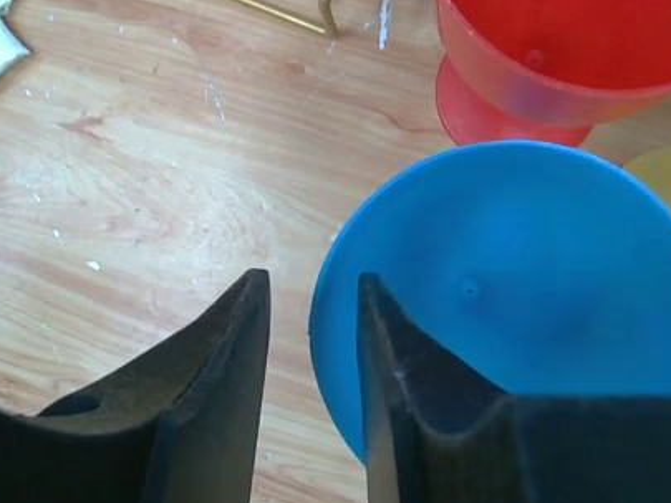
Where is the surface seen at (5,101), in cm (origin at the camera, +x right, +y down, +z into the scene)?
(-17.0, -7.7, 32.7)

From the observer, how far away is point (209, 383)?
85 mm

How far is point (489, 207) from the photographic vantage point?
184mm

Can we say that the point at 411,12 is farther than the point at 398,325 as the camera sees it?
Yes

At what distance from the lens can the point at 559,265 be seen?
0.182 metres

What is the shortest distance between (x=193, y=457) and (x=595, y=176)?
0.345 feet

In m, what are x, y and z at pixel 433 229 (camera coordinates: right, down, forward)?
(0.028, -0.007, 0.187)

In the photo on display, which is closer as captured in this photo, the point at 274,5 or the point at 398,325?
the point at 398,325

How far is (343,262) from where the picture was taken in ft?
0.499

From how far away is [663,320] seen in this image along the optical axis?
0.146 meters

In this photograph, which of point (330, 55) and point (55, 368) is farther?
point (55, 368)

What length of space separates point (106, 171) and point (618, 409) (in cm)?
31.9

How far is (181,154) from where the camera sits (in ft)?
1.038

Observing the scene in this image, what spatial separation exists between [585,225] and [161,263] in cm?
21.6

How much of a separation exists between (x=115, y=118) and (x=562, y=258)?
0.234 meters

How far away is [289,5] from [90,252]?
157 millimetres

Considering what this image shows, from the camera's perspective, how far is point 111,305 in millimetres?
323

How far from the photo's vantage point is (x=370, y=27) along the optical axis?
303 millimetres

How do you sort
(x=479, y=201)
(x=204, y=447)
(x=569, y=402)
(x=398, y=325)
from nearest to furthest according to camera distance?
(x=569, y=402) < (x=204, y=447) < (x=398, y=325) < (x=479, y=201)

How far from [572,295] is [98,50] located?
26.0 centimetres

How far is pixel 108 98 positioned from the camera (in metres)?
0.320

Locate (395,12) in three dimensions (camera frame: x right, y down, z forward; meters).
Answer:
(0.029, -0.115, 0.301)

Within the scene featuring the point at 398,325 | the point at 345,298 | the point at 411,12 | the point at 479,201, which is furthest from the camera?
the point at 411,12
